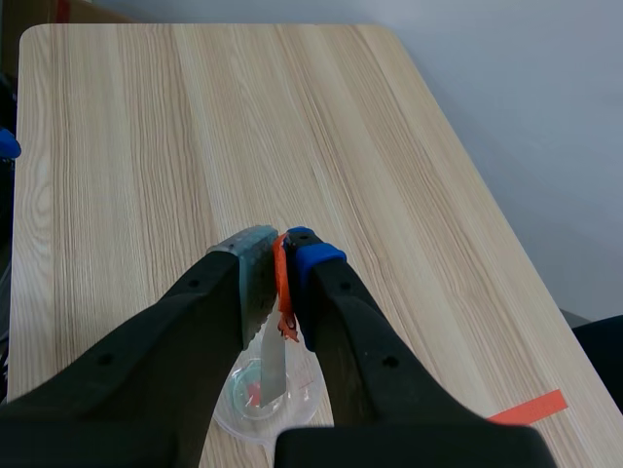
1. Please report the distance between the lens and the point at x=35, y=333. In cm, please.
Somewhere near 36.0 cm.
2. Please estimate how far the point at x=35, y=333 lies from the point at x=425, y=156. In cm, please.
Roughly 53.1 cm.
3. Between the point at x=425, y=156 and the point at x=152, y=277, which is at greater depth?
Farther: the point at x=425, y=156
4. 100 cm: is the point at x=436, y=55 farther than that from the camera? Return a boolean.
false
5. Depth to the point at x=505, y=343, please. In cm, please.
The depth is 44.9 cm.
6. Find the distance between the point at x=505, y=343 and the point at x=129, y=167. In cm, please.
Roughly 50.4 cm.
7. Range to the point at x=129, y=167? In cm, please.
Somewhere near 47.0 cm.
